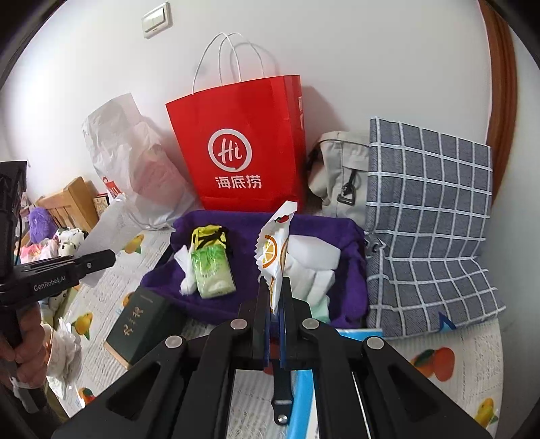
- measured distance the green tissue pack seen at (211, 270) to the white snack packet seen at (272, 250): 21 cm
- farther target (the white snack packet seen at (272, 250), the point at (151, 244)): the point at (151, 244)
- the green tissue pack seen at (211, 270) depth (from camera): 29 cm
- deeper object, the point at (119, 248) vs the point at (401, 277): the point at (401, 277)
